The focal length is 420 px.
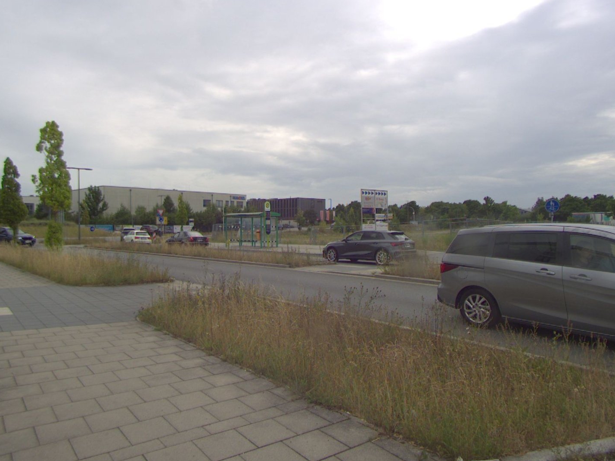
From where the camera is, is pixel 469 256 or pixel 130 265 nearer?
pixel 469 256

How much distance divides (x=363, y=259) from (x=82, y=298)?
12264mm

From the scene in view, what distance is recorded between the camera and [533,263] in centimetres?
641

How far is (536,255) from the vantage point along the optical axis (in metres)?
6.38

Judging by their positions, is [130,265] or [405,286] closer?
[405,286]

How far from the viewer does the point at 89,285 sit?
35.6 ft

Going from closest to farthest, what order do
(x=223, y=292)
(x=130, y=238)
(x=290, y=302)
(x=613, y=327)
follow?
(x=613, y=327), (x=290, y=302), (x=223, y=292), (x=130, y=238)

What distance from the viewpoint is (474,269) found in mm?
7047

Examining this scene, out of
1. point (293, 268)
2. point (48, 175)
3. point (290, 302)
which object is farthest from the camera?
point (48, 175)

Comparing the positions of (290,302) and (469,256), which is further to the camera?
(290,302)

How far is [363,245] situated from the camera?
18.3 metres

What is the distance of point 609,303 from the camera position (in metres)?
5.70

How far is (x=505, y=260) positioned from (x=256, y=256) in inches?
486

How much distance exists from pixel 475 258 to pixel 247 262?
36.5 feet

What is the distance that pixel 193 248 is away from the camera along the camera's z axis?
2188 cm

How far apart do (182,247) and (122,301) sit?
14.2m

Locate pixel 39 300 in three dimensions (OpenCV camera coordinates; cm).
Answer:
(-560, 140, 840)

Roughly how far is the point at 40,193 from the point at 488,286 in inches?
721

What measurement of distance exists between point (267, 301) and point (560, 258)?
4849 millimetres

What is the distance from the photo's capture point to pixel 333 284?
1134 centimetres

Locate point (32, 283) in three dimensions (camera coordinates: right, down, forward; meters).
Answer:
(-7.50, 1.38, 10.95)

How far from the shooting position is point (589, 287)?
19.2 ft

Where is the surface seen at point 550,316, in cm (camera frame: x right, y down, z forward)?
(336, 115, 625)
